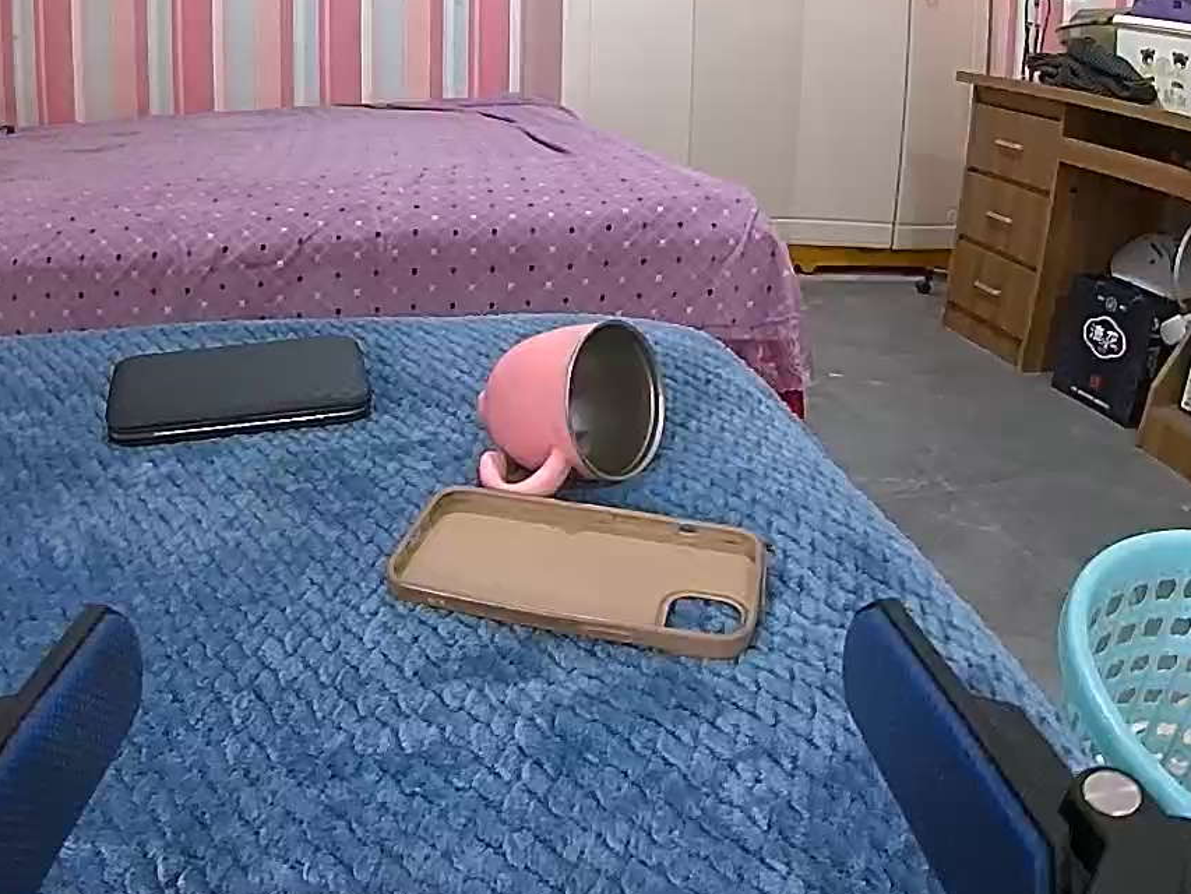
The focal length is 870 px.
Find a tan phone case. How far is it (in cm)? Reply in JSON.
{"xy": [580, 570], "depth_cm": 35.3}
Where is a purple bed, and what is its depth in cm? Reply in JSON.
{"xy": [210, 225], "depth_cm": 110.6}
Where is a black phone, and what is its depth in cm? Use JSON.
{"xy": [240, 389], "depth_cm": 48.7}
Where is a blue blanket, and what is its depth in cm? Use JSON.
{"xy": [349, 882], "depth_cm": 21.1}
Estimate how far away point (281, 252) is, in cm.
108.5
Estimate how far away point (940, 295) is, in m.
2.540
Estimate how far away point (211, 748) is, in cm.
25.9
